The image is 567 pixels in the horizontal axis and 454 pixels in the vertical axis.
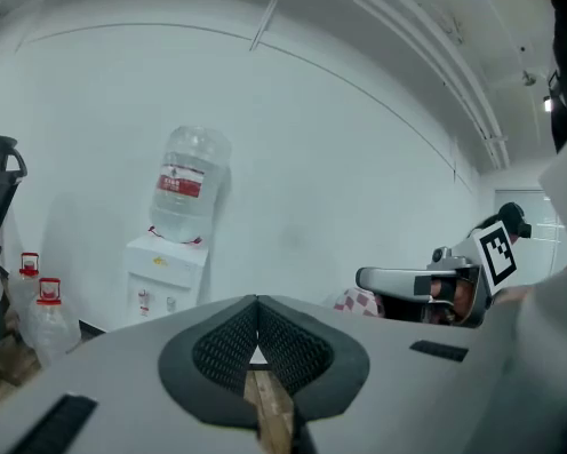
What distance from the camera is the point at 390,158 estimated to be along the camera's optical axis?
1178mm

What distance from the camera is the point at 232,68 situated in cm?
72.7

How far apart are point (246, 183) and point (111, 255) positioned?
0.827 metres

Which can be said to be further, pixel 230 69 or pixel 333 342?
pixel 230 69

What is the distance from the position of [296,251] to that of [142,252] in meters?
0.753

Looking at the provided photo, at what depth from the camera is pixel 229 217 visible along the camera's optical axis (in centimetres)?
83.5

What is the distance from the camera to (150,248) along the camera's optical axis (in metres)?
0.481

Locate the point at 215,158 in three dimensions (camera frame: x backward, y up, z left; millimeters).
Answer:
(-591, 263, 255)

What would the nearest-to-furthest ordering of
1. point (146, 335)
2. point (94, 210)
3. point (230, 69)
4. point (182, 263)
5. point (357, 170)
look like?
1. point (146, 335)
2. point (182, 263)
3. point (94, 210)
4. point (230, 69)
5. point (357, 170)

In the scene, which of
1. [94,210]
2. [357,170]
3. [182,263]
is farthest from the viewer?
[357,170]

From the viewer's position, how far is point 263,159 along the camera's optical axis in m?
0.859

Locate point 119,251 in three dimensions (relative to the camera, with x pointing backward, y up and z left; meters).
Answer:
(-0.648, -0.143, 0.830)

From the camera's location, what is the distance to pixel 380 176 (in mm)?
1149

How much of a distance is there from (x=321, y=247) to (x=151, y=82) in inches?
54.00

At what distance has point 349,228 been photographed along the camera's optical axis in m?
1.092

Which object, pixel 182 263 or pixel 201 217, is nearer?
pixel 182 263

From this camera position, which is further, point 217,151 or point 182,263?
point 217,151

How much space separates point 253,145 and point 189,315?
0.892 m

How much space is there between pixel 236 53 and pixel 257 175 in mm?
794

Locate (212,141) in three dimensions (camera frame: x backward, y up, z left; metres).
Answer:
(-0.569, 0.327, 0.264)

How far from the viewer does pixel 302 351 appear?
7.3cm

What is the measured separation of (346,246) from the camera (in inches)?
43.39

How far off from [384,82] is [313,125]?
0.962m
